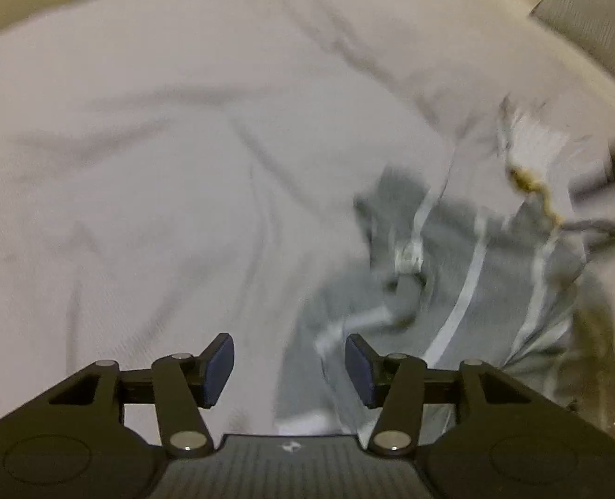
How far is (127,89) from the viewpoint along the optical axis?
39.5 centimetres

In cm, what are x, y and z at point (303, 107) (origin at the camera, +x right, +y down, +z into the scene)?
(-0.4, -19.2, 45.0)

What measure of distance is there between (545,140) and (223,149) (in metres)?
0.56

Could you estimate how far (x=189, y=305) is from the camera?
10.61 inches

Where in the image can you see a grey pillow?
(597, 15)

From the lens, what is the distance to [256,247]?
1.034 feet

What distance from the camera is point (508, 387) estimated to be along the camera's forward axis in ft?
0.24

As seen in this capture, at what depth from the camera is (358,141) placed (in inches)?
17.04

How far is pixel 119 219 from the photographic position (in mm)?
300

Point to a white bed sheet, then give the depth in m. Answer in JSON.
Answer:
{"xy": [134, 169], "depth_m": 0.336}

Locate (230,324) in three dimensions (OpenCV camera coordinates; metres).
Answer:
(-0.059, 0.059, 0.266)

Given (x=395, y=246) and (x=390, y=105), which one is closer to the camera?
(x=395, y=246)

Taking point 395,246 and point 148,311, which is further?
point 395,246

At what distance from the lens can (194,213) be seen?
12.76 inches

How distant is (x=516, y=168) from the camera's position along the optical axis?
1.572 feet

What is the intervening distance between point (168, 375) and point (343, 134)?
1.321 ft

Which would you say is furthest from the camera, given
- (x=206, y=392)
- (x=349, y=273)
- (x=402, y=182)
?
(x=402, y=182)

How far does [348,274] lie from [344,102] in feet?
0.93

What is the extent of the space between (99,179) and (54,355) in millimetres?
190
